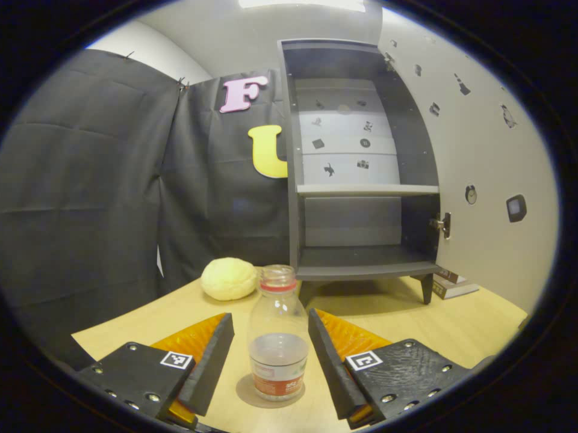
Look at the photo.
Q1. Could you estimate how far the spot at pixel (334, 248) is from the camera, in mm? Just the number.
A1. 147

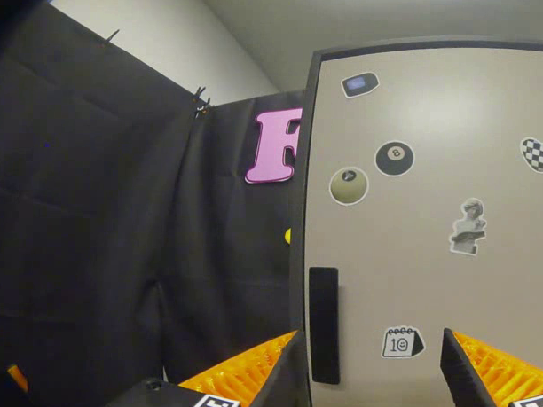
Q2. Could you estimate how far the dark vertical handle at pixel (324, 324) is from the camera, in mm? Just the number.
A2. 255

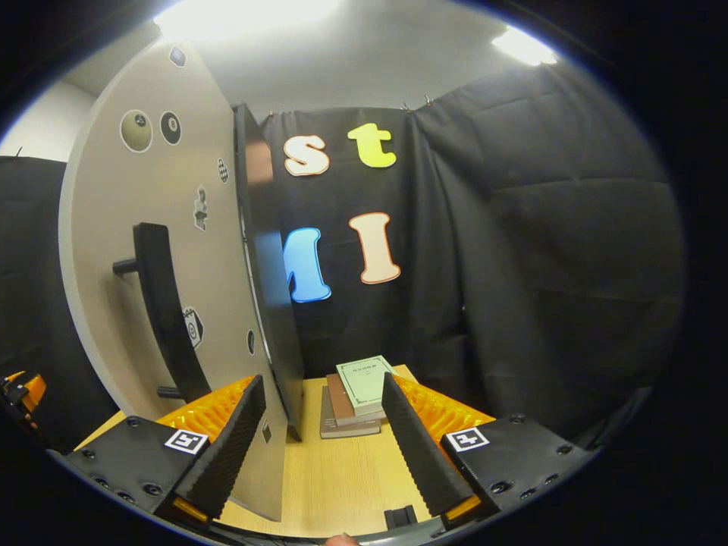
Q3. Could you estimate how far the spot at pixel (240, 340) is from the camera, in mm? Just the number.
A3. 303

